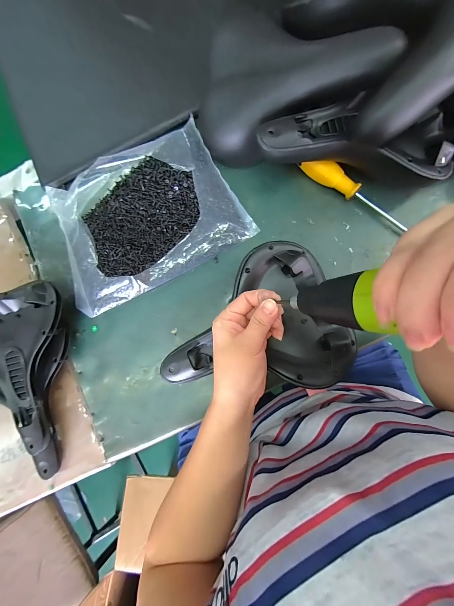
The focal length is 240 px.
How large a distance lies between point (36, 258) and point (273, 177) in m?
0.434

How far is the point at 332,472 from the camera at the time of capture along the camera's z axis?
189 millimetres

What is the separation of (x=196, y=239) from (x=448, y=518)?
0.371 meters

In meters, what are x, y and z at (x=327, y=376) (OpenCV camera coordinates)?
(0.121, 0.089, 0.290)

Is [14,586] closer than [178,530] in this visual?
No

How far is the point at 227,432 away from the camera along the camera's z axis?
241 mm

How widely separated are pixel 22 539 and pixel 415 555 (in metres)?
0.818

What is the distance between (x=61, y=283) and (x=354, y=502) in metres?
0.478

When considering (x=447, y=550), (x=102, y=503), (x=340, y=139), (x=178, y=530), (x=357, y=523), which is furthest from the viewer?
(x=102, y=503)

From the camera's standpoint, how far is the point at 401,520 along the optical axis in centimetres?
14.5

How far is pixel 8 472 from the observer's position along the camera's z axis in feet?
1.305

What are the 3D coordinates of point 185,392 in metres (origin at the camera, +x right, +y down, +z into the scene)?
(-0.063, 0.136, 0.368)

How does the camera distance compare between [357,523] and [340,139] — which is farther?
[340,139]

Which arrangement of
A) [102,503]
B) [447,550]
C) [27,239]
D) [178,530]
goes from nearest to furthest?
[447,550] < [178,530] < [27,239] < [102,503]

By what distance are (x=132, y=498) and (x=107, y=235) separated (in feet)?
1.968

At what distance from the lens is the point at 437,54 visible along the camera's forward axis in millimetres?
243

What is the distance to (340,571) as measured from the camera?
5.70 inches

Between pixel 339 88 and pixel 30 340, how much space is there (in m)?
0.538

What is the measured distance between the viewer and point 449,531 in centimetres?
13.2

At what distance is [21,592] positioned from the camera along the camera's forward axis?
0.541 m

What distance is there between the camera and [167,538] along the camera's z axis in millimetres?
247

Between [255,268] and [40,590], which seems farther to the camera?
[40,590]

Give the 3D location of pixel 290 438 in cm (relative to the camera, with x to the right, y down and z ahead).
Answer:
(7.4, 15.8, 28.2)
